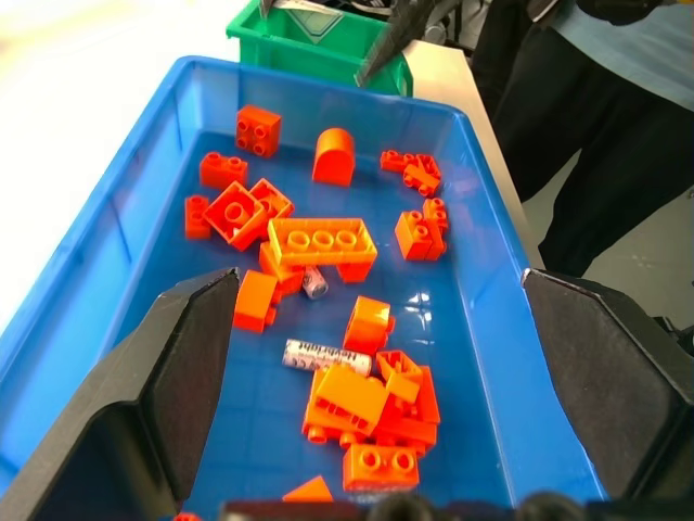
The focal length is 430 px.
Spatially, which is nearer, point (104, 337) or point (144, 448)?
point (144, 448)

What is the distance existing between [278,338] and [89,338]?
0.09 metres

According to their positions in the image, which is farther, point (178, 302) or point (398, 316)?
point (398, 316)

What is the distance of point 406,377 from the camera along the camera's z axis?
0.20m

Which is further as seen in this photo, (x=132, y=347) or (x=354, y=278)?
(x=354, y=278)

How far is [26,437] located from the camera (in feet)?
0.49

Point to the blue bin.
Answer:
(510, 325)

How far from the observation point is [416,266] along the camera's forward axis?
11.44 inches

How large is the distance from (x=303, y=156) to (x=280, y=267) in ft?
0.45

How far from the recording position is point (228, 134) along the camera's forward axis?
1.126 ft

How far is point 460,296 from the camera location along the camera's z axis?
28.0 centimetres

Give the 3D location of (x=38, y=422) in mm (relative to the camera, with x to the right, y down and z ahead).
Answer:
(-113, 59, 155)

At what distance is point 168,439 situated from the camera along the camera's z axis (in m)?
0.07

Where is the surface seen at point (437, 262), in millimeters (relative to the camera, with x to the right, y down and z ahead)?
(63, 0, 298)

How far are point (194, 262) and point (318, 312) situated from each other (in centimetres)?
7.9

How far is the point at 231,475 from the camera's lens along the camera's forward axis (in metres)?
0.18

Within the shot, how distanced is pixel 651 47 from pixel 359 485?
0.71 metres

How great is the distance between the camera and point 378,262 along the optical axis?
11.26 inches
